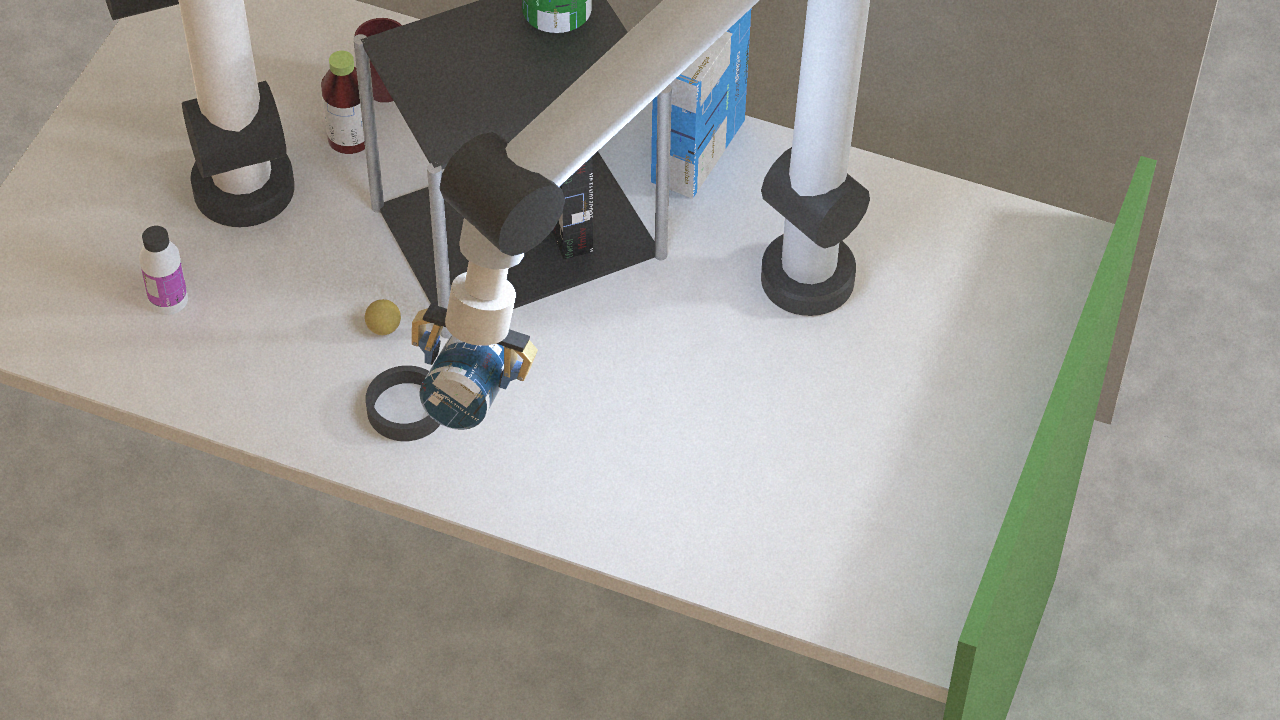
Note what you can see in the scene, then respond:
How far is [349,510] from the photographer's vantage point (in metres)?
4.018

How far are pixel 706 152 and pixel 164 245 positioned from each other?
26.42 inches

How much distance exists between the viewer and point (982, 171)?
3.805 m

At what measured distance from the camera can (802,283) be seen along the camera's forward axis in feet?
10.526

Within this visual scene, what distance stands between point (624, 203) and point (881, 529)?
0.559 m

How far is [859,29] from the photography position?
2886 millimetres

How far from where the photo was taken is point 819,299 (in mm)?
3197

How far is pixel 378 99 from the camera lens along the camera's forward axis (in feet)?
11.233

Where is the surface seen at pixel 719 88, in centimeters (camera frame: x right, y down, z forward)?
(9.6, -32.9, 325.9)

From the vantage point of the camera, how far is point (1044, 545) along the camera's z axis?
3.424 m

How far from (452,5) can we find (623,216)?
786 millimetres

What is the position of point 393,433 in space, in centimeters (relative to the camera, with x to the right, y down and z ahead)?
(-28.4, 8.5, 309.6)

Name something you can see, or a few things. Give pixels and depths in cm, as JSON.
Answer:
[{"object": "jar", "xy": [462, 383], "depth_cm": 278.2}, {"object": "ball", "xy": [382, 317], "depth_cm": 316.7}]

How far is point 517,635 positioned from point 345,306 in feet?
2.713

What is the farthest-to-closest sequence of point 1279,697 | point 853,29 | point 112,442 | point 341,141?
point 112,442, point 1279,697, point 341,141, point 853,29

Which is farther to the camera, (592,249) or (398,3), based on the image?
(398,3)

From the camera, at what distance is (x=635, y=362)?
317.8 cm

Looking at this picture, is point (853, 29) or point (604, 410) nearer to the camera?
point (853, 29)
